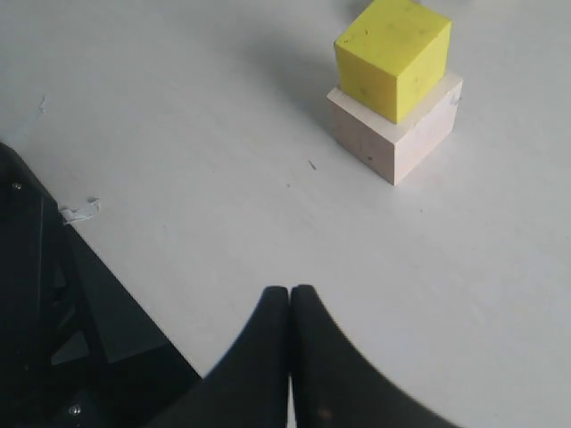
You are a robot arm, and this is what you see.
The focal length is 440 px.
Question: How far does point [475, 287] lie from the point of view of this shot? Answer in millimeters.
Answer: 368 mm

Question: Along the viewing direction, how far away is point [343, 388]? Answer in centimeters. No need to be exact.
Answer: 7 cm

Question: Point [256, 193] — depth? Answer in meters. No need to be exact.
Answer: 0.45 m

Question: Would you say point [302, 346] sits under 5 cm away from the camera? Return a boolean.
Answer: false

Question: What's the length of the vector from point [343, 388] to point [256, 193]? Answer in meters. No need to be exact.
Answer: 0.38 m

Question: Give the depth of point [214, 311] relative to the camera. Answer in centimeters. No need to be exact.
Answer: 41 cm

